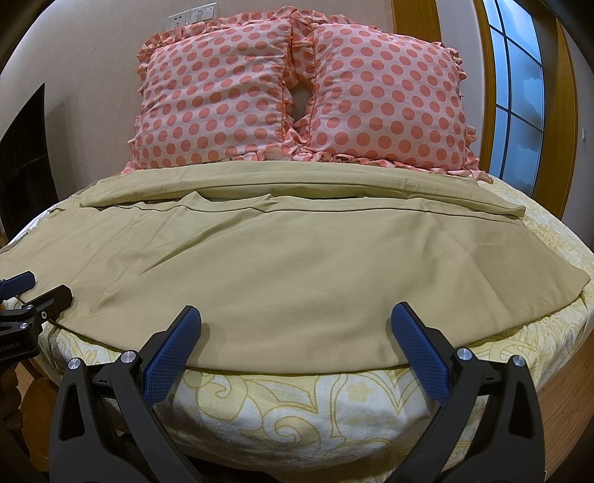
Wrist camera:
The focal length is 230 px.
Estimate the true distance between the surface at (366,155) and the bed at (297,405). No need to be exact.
0.46 m.

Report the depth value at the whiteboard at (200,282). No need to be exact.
No whiteboard in this image.

